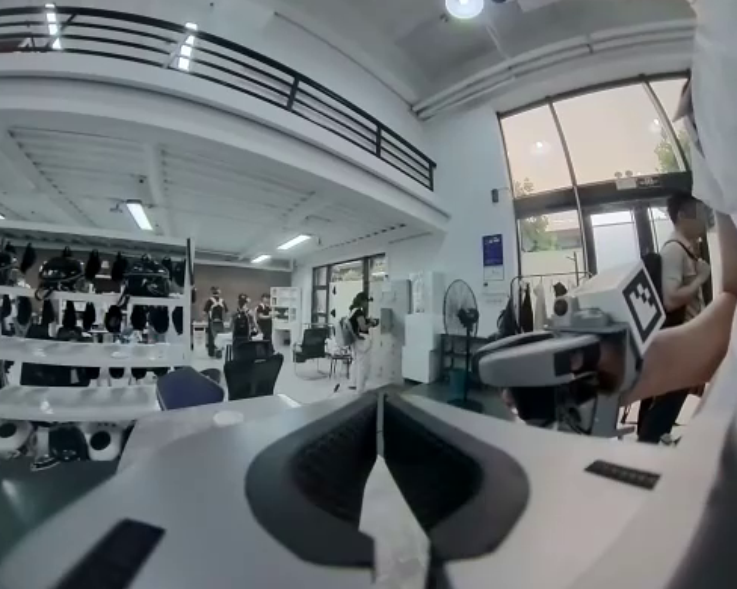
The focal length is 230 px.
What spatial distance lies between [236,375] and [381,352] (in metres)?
2.574

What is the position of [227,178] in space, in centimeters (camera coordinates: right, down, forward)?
(-171.1, -136.9, 232.8)

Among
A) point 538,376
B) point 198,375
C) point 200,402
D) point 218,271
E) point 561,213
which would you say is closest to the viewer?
point 538,376

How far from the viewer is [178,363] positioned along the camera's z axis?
1332 millimetres

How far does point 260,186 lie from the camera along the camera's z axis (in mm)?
2578

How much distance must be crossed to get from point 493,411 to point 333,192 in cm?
292.3

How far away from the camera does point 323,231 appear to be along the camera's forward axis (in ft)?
14.471

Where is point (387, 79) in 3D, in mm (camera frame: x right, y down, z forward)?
(274, -3546, 2878)

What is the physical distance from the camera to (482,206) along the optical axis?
3.084 m

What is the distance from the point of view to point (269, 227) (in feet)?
12.983

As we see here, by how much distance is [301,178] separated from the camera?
6.612 ft

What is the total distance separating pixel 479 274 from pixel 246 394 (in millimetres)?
3173

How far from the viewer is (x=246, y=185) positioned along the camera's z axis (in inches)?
98.94

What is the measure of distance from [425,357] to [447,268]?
142.3 cm

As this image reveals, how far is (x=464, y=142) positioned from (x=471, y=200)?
44.10 inches

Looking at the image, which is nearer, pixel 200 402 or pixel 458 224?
pixel 200 402

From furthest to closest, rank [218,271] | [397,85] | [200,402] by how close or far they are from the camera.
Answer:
[218,271] → [397,85] → [200,402]

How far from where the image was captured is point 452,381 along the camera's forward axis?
2771 mm

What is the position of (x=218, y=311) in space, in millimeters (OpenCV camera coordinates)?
(-3209, 392, 4429)

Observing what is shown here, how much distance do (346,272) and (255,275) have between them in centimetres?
213.5

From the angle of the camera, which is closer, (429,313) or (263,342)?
(263,342)

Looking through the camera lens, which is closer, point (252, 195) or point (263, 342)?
point (263, 342)

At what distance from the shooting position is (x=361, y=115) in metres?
2.513
